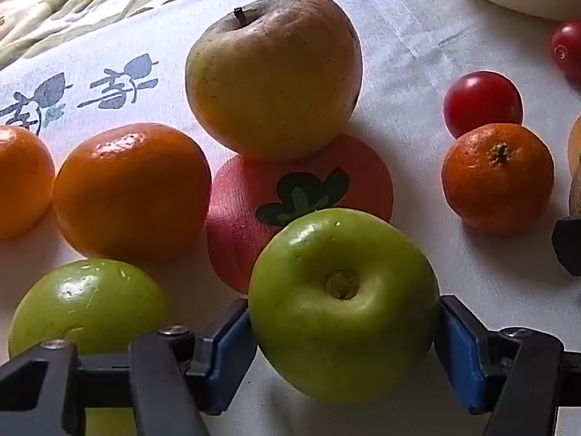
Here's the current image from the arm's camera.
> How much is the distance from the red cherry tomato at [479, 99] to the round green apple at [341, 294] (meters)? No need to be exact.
Around 0.11 meters, point to point.
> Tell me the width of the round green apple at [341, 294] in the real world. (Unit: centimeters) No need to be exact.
Looks like 5 centimeters.
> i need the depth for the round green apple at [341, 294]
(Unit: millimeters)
Its depth is about 129 millimeters.
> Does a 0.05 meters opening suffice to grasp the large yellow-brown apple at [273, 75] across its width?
No
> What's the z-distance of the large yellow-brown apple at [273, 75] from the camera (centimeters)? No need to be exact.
Close to 19 centimeters.
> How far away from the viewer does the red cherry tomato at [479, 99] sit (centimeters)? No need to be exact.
Close to 20 centimeters.
